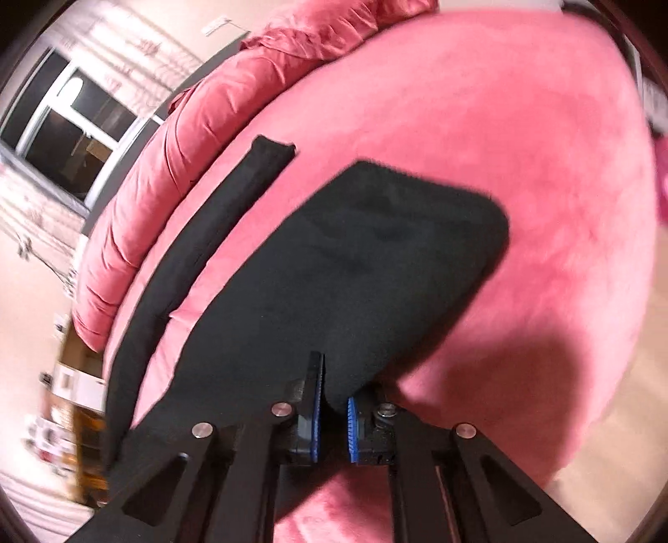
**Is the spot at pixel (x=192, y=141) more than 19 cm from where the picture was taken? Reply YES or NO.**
YES.

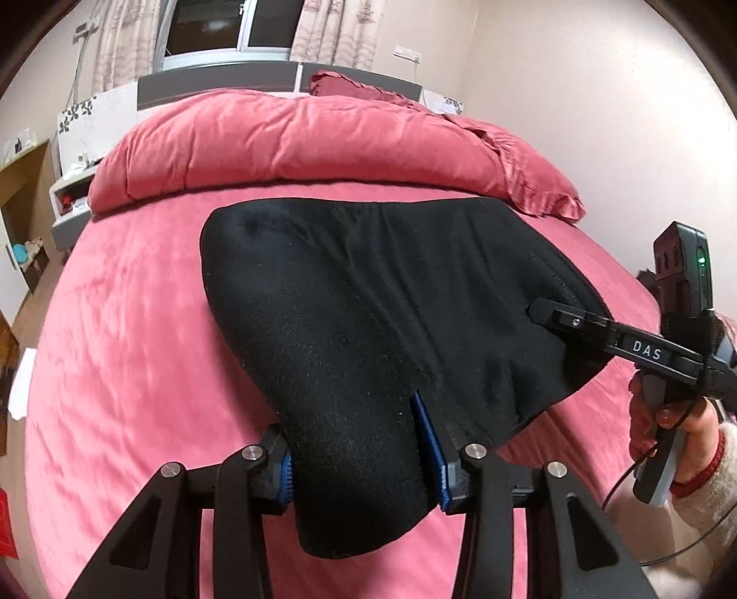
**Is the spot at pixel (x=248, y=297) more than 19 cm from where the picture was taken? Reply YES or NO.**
NO.

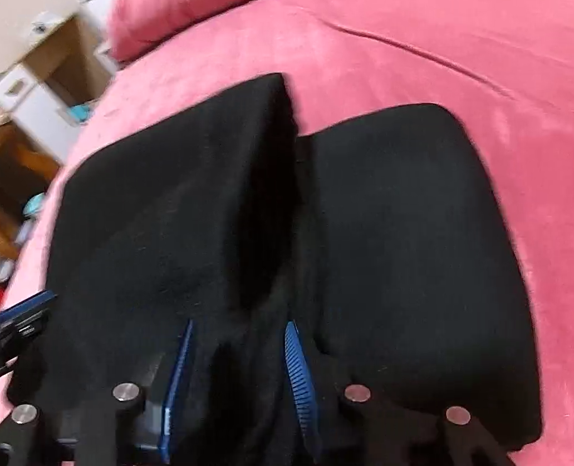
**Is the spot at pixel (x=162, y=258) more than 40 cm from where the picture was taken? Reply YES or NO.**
NO.

